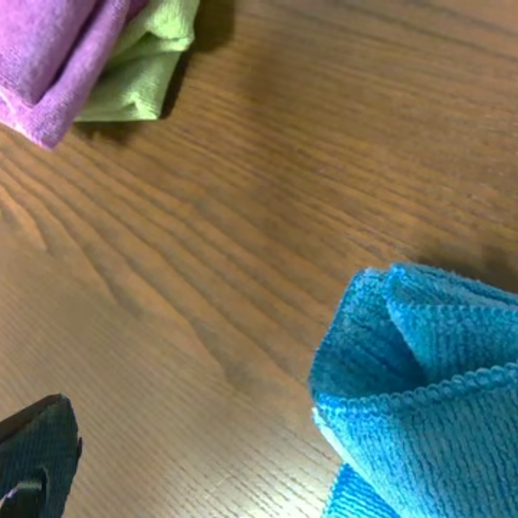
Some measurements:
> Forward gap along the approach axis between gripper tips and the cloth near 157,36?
~0.228 m.
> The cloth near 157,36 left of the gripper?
Yes.
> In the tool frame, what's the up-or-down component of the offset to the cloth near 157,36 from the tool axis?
0.076 m up.
